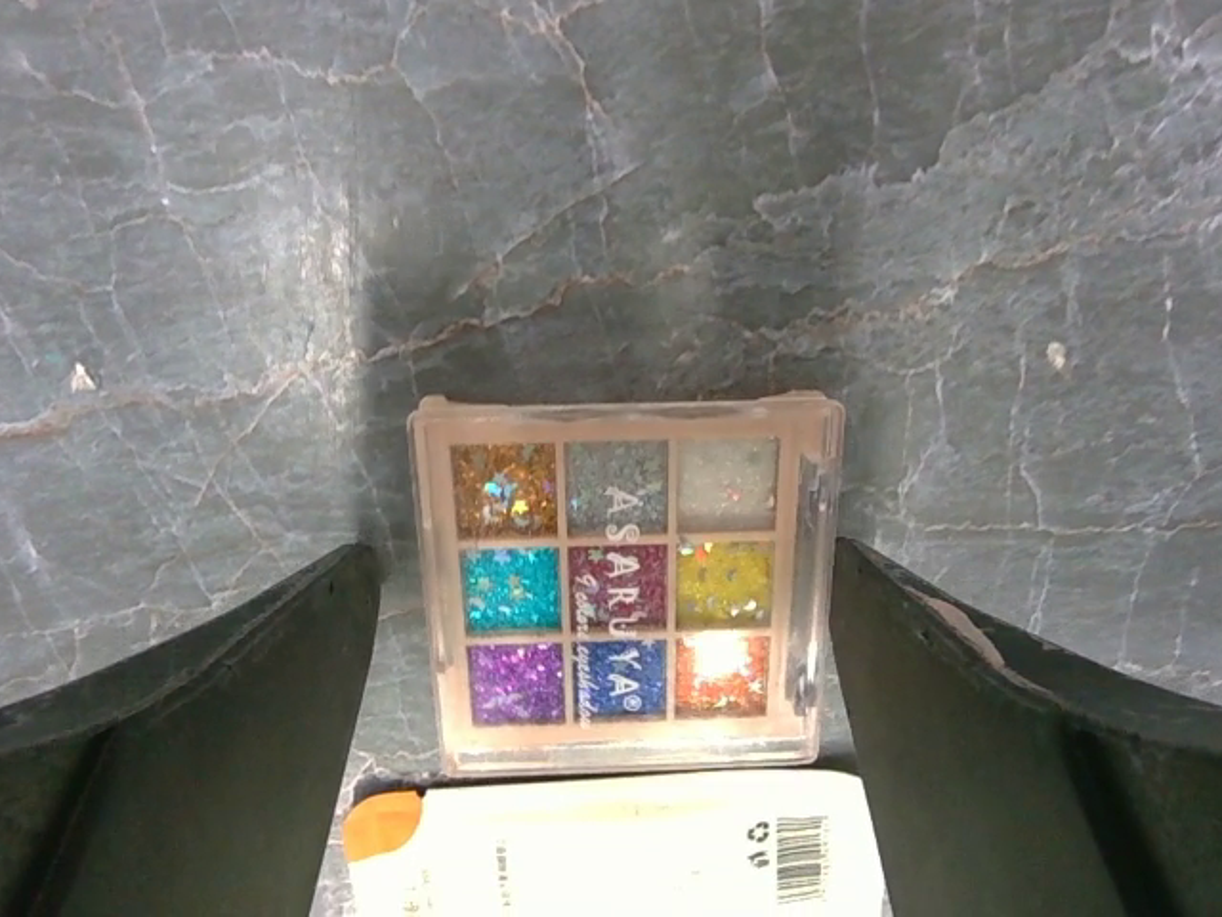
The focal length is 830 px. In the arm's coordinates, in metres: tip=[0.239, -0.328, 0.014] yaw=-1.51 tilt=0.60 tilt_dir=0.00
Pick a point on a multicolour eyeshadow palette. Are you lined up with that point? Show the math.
Multicolour eyeshadow palette: pixel (625, 583)
Spot straight below the gripper: (597, 563)
Offset right in the image: about 0.004 m
Offset up in the image: about 0.003 m
Image right, in the arm's axes = (cos(yaw), sin(yaw)) = (cos(-1.51), sin(-1.51)) = (0.061, -0.998)
Image up, in the arm's axes = (-sin(yaw), cos(yaw)) = (0.998, 0.061)
Move = offset right * image right + offset up * image up = 0.004 * (0.061, -0.998) + 0.003 * (0.998, 0.061) = (0.003, -0.004) m
Goal = tip + move = (0.239, -0.328) + (0.003, -0.004) = (0.242, -0.332) m
Distance to move = sqrt(0.003^2 + (-0.004)^2) = 0.005 m
Lined up (within 0.02 m)? 0.005 < 0.02, so yes
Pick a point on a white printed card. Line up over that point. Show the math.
White printed card: pixel (625, 847)
Spot straight below the gripper: (597, 563)
Offset right in the image: about 0.006 m
Offset up in the image: about -0.066 m
Image right, in the arm's axes = (cos(yaw), sin(yaw)) = (cos(-1.51), sin(-1.51)) = (0.061, -0.998)
Image up, in the arm's axes = (-sin(yaw), cos(yaw)) = (0.998, 0.061)
Move = offset right * image right + offset up * image up = 0.006 * (0.061, -0.998) + (-0.066) * (0.998, 0.061) = (-0.066, -0.010) m
Goal = tip + move = (0.239, -0.328) + (-0.066, -0.010) = (0.173, -0.338) m
Distance to move = sqrt((-0.066)^2 + (-0.010)^2) = 0.067 m
Lined up before the move (within 0.02 m)? 0.067 >= 0.02, so no
